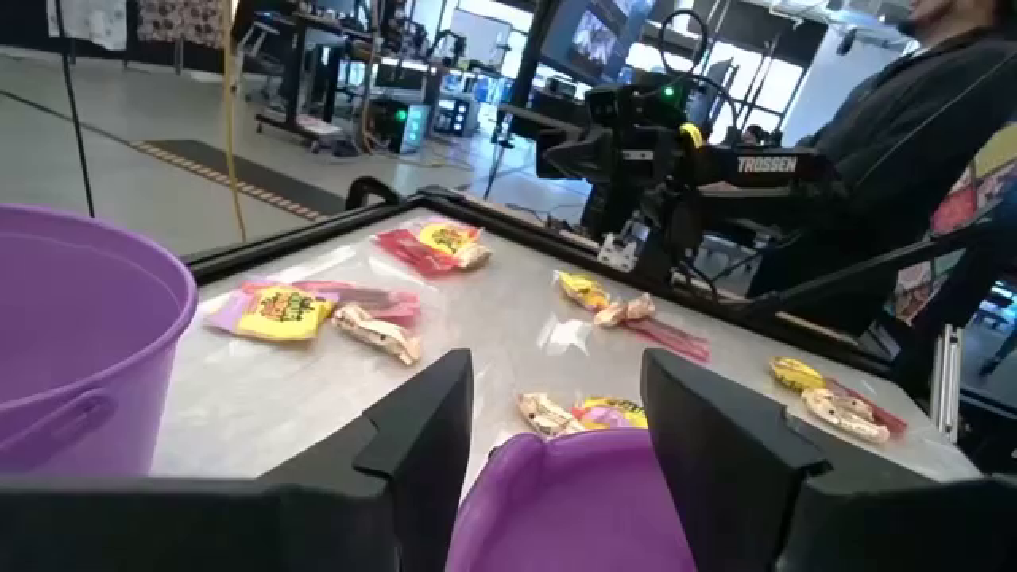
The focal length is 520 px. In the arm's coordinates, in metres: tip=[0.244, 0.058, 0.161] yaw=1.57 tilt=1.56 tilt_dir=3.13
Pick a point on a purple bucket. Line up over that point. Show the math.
Purple bucket: at (97, 288)
Spot straight below the gripper: (508, 521)
Gap right in the image ≈ -0.179 m
Gap up in the image ≈ 0.115 m
Image right, in the arm's axes = (cos(yaw), sin(yaw)) = (cos(1.57), sin(1.57)) = (0.001, 1.000)
Image up, in the arm's axes = (-sin(yaw), cos(yaw)) = (-1.000, 0.001)
Move = gap right × image right + gap up × image up = -0.179 × (0.001, 1.000) + 0.115 × (-1.000, 0.001) = (-0.115, -0.179) m
Target = tip + move = (0.244, 0.058) + (-0.115, -0.179) = (0.129, -0.121) m
Length of the move = √((-0.115)² + (-0.179)²) = 0.213 m
Already lined up (within 0.02 m)? 0.213 ≥ 0.02, so no
